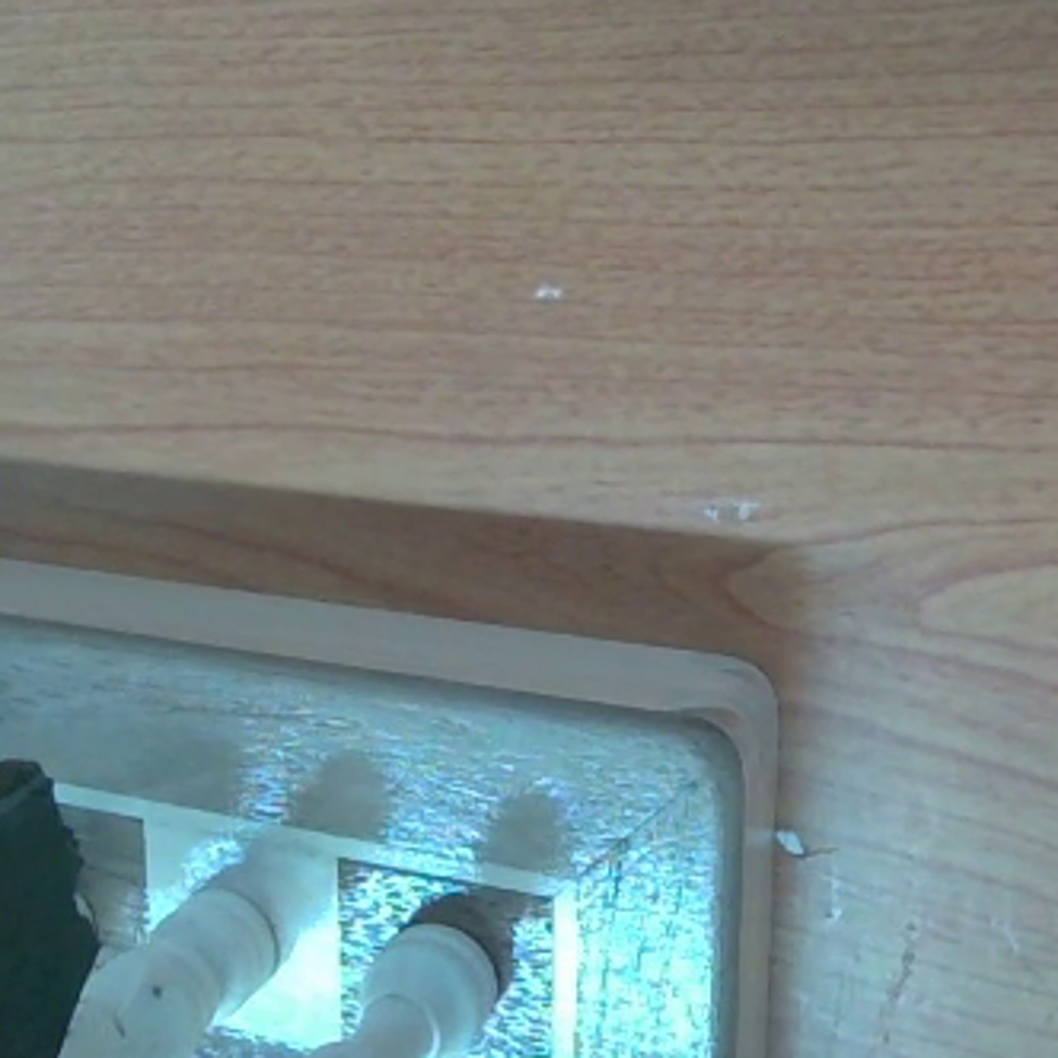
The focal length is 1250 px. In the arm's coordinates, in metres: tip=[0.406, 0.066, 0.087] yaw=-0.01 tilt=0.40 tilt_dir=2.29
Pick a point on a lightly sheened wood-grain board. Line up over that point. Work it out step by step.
Lightly sheened wood-grain board: pixel (1024, 240)
Spot straight below the gripper: (835, 588)
Error right in the picture: about 0.022 m
Error up in the picture: about 0.045 m
Picture right, in the arm's axes = (cos(yaw), sin(yaw)) = (cos(-0.01), sin(-0.01)) = (1.000, -0.010)
Picture up, in the arm's axes = (-sin(yaw), cos(yaw)) = (0.010, 1.000)
Move = error right * picture right + error up * picture up = 0.022 * (1.000, -0.010) + 0.045 * (0.010, 1.000) = (0.022, 0.045) m
New position = tip + move = (0.406, 0.066) + (0.022, 0.045) = (0.428, 0.111) m
Length of the move = sqrt(0.022^2 + 0.045^2) = 0.050 m
Lined up already (within 0.02 m)? 0.050 >= 0.02, so no
